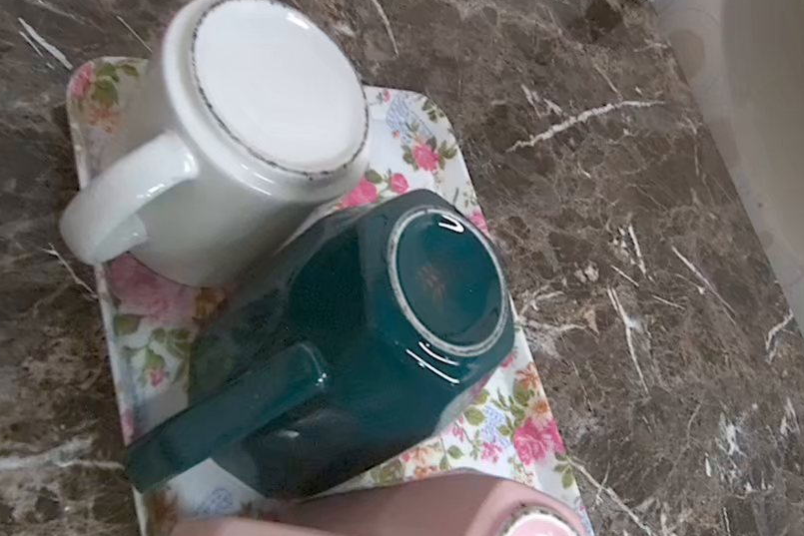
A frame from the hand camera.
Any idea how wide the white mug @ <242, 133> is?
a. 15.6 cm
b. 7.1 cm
b

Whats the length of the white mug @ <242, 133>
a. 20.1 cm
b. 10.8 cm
b

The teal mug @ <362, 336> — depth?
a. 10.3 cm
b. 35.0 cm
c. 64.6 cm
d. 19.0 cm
d

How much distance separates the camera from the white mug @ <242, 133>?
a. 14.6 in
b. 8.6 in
b

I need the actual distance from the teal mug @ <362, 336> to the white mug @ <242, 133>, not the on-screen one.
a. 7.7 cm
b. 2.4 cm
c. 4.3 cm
a

